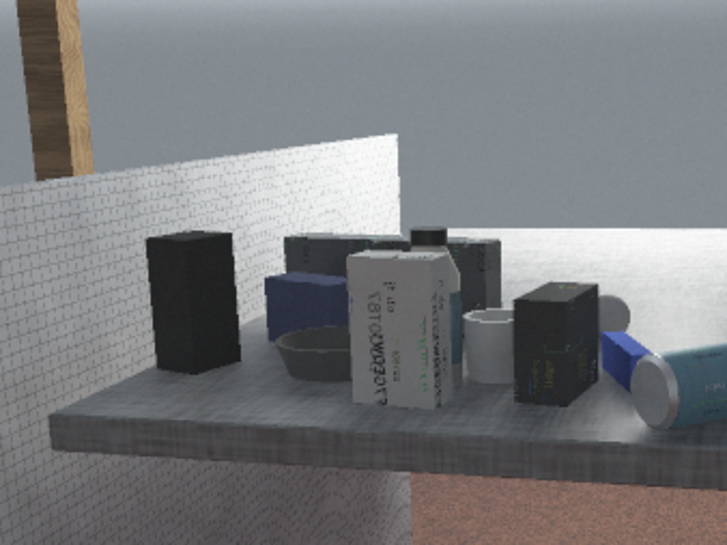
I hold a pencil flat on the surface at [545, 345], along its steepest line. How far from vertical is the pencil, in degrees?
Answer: 0 degrees.
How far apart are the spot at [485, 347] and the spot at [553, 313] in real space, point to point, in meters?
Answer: 0.10 meters.
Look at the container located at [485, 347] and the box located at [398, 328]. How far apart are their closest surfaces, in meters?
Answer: 0.05 meters.
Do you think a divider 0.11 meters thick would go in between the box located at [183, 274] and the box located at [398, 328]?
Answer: Yep.
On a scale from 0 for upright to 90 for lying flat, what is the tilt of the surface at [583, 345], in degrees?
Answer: 0 degrees.
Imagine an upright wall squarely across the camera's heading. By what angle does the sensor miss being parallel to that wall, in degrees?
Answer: 9 degrees.
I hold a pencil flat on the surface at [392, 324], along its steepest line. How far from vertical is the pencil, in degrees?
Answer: 0 degrees.
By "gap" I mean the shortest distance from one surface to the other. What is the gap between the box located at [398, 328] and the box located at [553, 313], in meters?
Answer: 0.05 meters.
